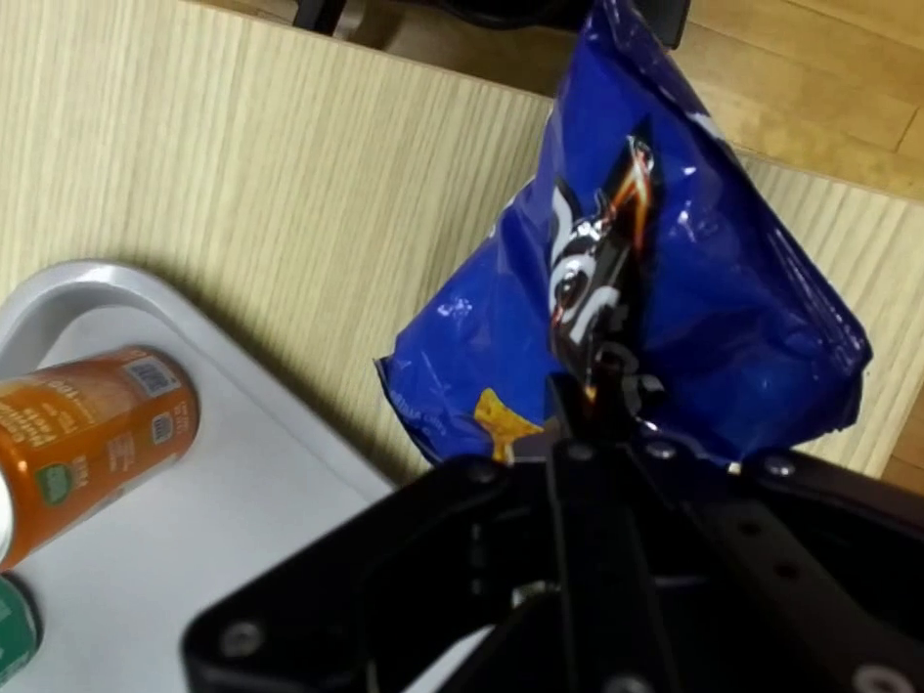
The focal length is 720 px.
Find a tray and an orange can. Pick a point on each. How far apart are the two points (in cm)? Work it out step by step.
Tray: pixel (268, 485), depth ≈ 31.3 cm
Orange can: pixel (7, 457), depth ≈ 21.2 cm
Gap in the image plane ≈ 5.8 cm
Depth gap = 31.3 − 21.2 = 10.1 cm
Straight-line distance = √(gap in the image plane² + depth gap²) = √(5.8² + 10.1²) = 11.6 cm
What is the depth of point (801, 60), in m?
0.919
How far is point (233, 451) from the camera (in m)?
0.313
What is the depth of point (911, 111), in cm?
90.9
